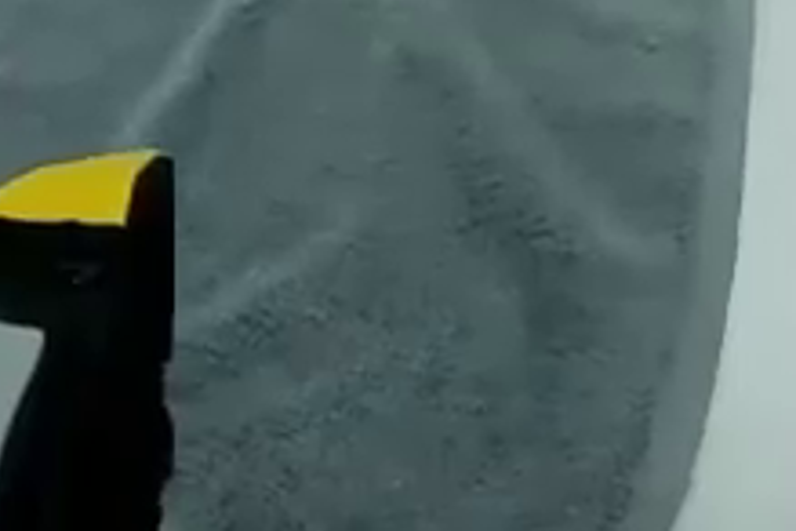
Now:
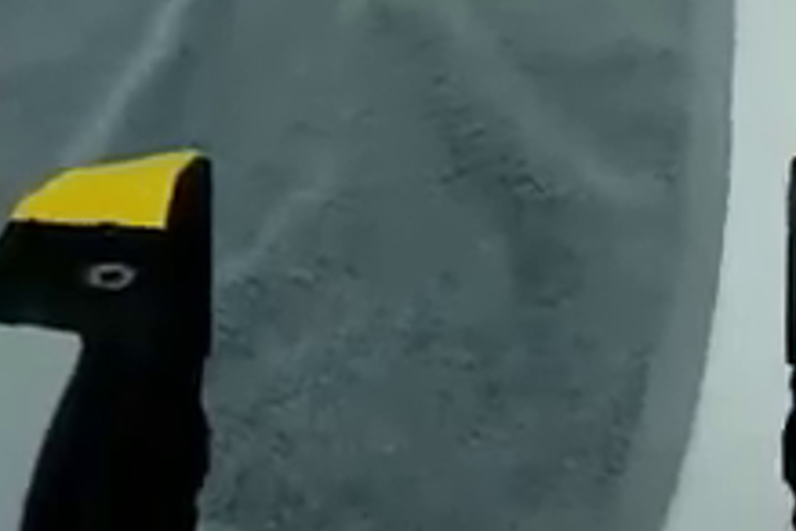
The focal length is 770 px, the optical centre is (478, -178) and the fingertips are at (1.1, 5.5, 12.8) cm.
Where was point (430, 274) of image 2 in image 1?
[444, 321]
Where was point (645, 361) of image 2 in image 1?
[647, 415]
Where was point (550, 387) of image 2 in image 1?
[553, 438]
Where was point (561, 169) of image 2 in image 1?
[579, 226]
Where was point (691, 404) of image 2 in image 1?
[691, 456]
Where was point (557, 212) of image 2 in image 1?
[572, 269]
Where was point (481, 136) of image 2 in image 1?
[499, 188]
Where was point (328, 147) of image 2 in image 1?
[351, 190]
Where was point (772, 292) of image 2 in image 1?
out of view
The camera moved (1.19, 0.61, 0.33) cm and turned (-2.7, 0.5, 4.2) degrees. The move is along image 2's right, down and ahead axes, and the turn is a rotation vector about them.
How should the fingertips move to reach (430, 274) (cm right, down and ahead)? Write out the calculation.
Match in image 1: (444, 321)
Lens distortion: too large to triangulate
Depth ≈ 18.4 cm
Right of the camera ≈ -1.3 cm
Down from the camera ≈ 12.3 cm
Offset = (right, down, depth) - fingertips = (-1.3, 12.3, 18.4) - (1.1, 5.5, 12.8) = (-2.4, 6.8, 5.6) cm
Would closing now pinch that exact spot? no
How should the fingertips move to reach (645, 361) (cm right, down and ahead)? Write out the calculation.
Match in image 1: (647, 415)
Lens distortion: too large to triangulate
Depth ≈ 15.9 cm
Right of the camera ≈ 4.3 cm
Down from the camera ≈ 13.9 cm
Offset = (right, down, depth) - fingertips = (4.3, 13.9, 15.9) - (1.1, 5.5, 12.8) = (3.2, 8.4, 3.1) cm
Would closing now pinch that exact spot? no
